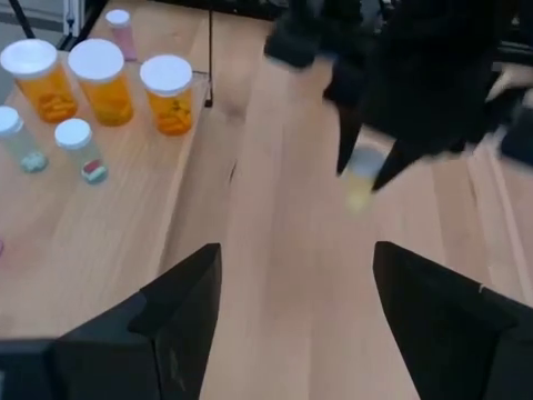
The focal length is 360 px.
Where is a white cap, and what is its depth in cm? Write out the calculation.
Pixel: (166, 70)
Edges: (140, 75), (191, 75)
Size in the image = 191 - 140 = 51 px
Real size ~ 4.4 cm
Depth = focal length * real size / size in the image = 360 * 4.4 / 51 = 31.1 cm
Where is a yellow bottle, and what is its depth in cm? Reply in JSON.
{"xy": [97, 62], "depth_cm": 31.4}
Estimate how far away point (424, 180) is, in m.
0.43
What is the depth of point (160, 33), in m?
0.51
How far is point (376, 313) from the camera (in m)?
0.34
